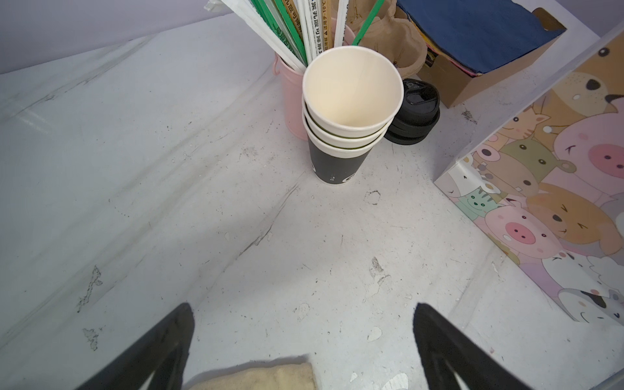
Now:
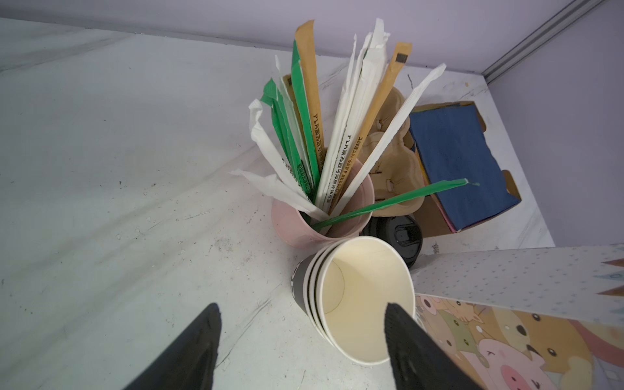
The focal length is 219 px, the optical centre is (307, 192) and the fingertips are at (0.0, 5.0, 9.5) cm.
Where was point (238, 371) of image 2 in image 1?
[281, 240]
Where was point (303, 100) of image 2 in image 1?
out of view
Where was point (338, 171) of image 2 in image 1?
[318, 31]
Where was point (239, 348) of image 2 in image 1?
[278, 224]
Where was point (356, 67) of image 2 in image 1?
out of view
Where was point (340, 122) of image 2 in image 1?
out of view
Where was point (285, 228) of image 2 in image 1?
[296, 121]
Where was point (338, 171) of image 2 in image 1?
[318, 30]
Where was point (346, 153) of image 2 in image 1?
[318, 13]
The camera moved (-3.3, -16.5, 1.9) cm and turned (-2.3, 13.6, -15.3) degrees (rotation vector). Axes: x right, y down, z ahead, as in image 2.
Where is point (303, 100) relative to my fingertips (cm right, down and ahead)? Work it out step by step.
Match in image 1: out of view, so can't triangulate
Depth by eye ≈ 14.9 cm
Right of the camera ≈ -0.2 cm
Down from the camera ≈ -5.9 cm
Offset = (right, down, depth) − fingertips = (-0.2, -5.9, 14.9) − (0.0, 5.0, 9.5) = (-0.2, -10.9, 5.4) cm
Between the fingers? no
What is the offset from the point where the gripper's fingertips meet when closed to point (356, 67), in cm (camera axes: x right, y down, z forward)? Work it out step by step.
Match in image 1: out of view, so can't triangulate
Depth by eye ≈ 16.4 cm
Right of the camera ≈ 3.7 cm
Down from the camera ≈ -8.8 cm
Offset = (right, down, depth) − fingertips = (3.7, -8.8, 16.4) − (0.0, 5.0, 9.5) = (3.7, -13.8, 6.9) cm
Between the fingers? no
